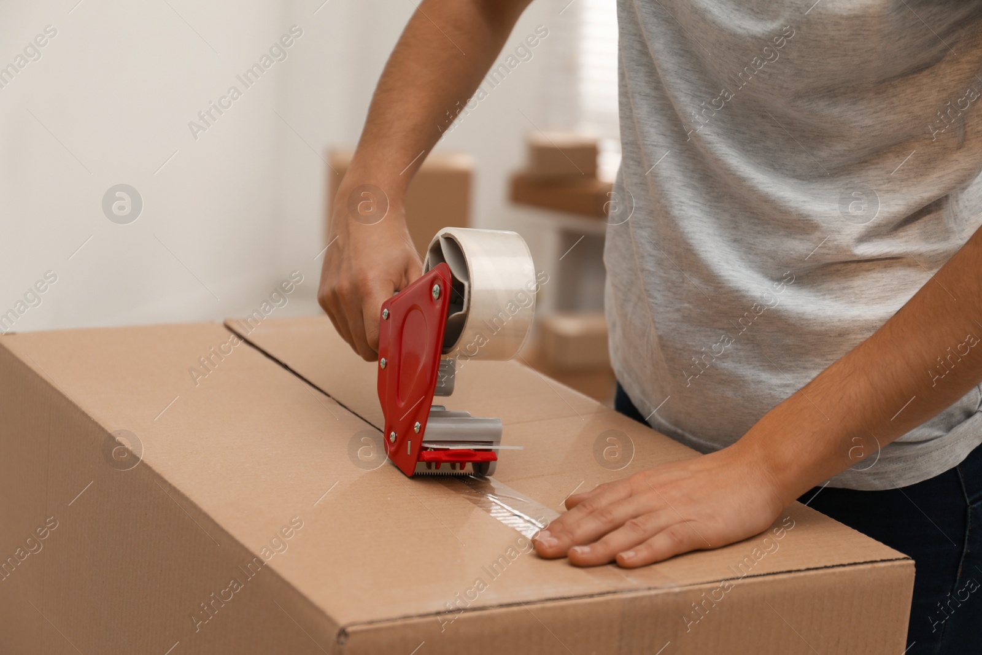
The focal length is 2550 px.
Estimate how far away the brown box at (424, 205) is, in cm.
475.5
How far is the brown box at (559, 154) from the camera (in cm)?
579.5
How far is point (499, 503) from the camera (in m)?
1.835
